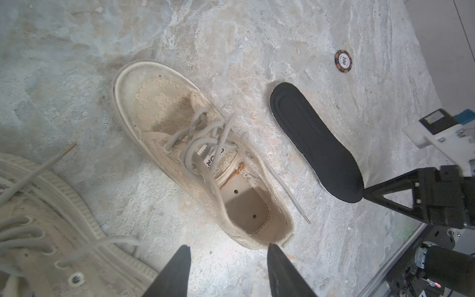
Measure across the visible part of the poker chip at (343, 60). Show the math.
True span: about 4.0 cm
Opposite edges: (343, 49), (343, 72)
Span in the image = 72 - 49 = 23 px
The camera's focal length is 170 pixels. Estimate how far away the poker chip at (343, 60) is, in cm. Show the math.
Distance from the camera = focal length * true span / span in the image = 170 * 4.0 / 23 = 29.6 cm
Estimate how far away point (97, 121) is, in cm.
18.9
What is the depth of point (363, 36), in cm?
32.9
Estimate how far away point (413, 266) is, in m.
0.316
